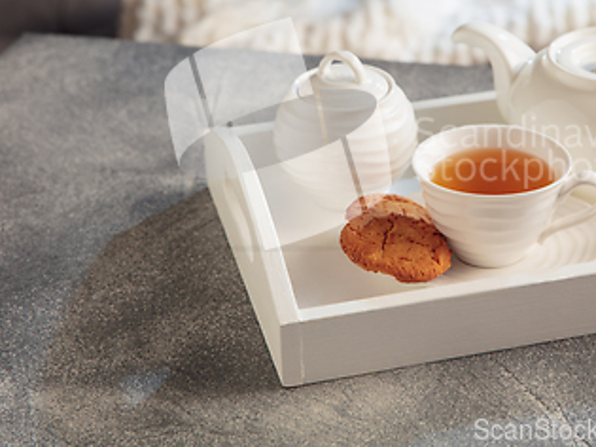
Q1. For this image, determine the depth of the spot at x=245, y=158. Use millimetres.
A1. Its depth is about 853mm.

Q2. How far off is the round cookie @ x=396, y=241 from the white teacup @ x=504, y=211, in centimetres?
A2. Estimated: 7.4cm.

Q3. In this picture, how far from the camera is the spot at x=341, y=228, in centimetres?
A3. 85.0cm from the camera.

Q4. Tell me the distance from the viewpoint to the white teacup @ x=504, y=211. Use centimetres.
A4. The camera is 78.5cm from the white teacup @ x=504, y=211.

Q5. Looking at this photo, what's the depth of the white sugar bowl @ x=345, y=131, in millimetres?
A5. Around 852mm.

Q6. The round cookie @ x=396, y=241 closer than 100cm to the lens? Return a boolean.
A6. true

